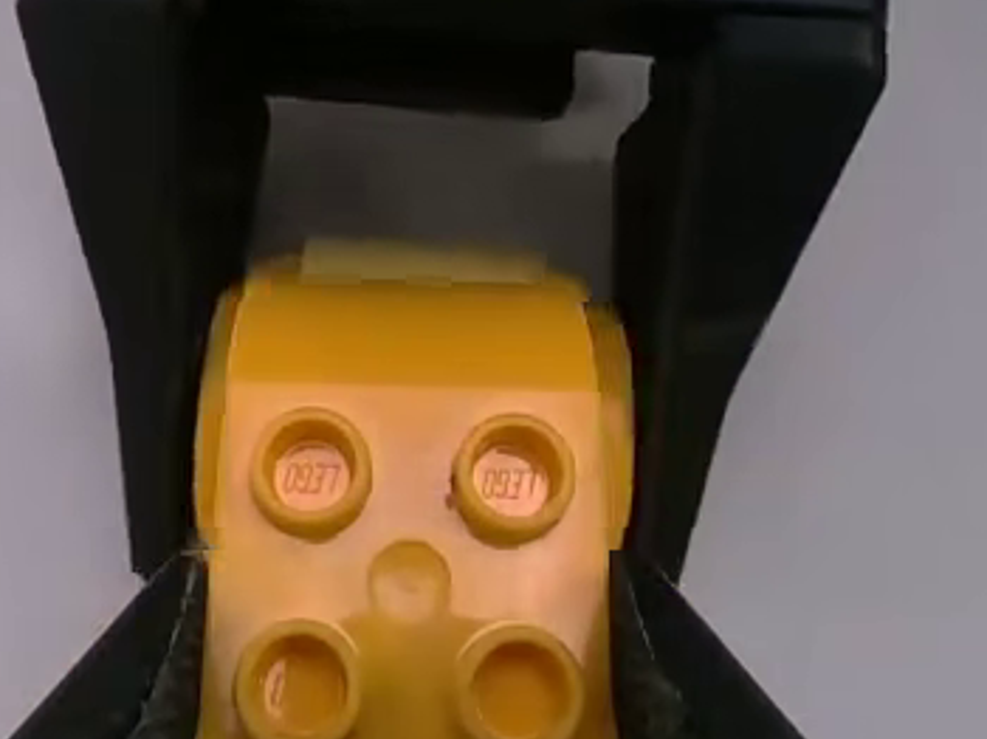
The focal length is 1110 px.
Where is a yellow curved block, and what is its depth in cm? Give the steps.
Position in the image: (413, 435)
Endpoints: (210, 566), (605, 575)
Apparent size = √((605 - 210)² + (575 - 566)²) = 395 px
Real size ≈ 3.1 cm
Depth = focal length · real size / apparent size = 1110 · 3.1 / 395 = 8.7 cm
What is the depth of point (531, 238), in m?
0.189
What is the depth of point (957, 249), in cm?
19.0
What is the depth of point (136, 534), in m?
0.142
